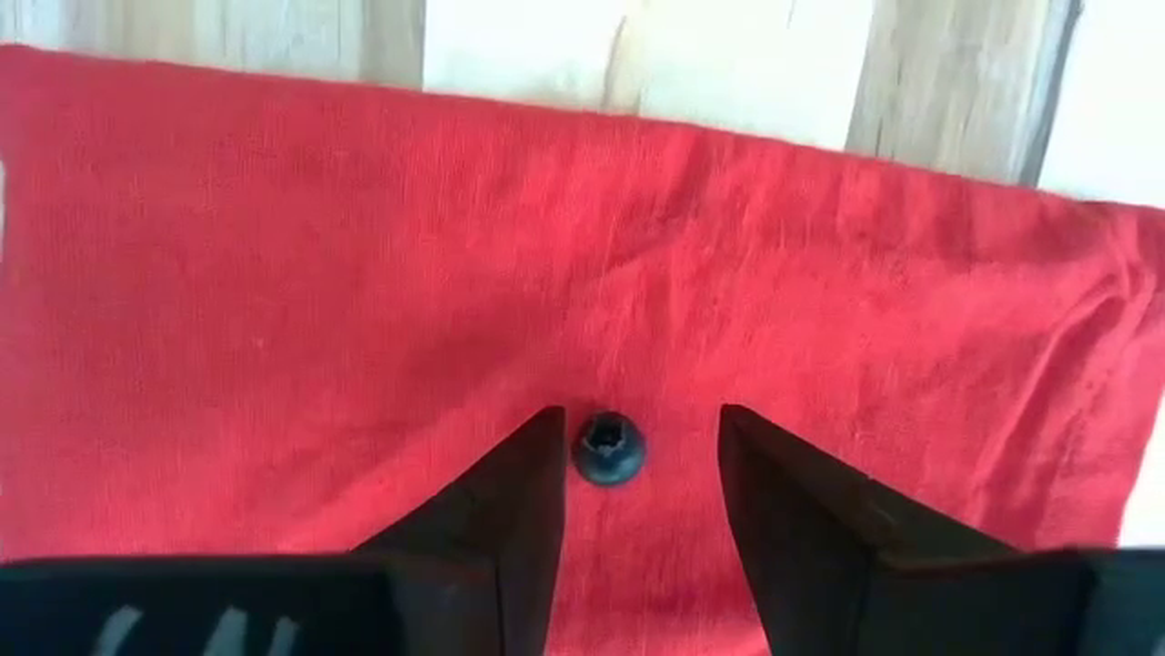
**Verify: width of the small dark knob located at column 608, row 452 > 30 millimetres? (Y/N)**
N.

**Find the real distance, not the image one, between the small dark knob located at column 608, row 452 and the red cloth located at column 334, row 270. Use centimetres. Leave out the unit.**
6.4

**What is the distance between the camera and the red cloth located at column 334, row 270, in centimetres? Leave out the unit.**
11.4

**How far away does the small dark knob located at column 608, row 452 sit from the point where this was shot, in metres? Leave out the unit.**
0.116

